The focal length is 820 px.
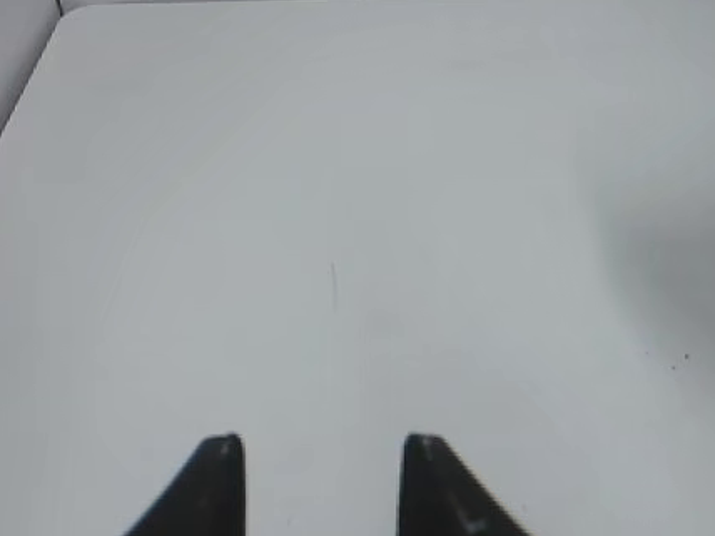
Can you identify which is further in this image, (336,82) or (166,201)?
(336,82)

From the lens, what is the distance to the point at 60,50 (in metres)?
0.666

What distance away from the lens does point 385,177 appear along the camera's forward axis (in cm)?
54.1

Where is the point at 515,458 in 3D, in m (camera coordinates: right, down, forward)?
(0.075, 0.091, 0.398)

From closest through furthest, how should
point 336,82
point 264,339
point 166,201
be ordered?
point 264,339 → point 166,201 → point 336,82

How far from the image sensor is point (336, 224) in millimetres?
511

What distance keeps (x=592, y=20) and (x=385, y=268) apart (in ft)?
1.015

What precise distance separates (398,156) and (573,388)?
8.11 inches

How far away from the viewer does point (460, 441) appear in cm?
40.4

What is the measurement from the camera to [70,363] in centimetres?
44.2

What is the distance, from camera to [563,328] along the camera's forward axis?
45.2 cm

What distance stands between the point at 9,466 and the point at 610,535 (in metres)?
0.285

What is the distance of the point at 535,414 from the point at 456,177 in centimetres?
18.2

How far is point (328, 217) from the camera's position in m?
0.516

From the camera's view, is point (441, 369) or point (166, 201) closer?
point (441, 369)

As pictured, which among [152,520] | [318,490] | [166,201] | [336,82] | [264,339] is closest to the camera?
[152,520]

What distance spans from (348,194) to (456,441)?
0.625 feet

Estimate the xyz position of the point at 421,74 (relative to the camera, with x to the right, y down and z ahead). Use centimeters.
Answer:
(4.8, -14.5, 62.2)

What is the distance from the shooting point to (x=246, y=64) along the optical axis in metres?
0.640

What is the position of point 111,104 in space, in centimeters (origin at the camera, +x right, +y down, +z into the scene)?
(-18.6, -12.4, 61.1)

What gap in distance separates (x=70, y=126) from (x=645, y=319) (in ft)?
1.349

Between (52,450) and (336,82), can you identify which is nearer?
(52,450)

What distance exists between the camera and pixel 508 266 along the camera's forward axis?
0.484 metres
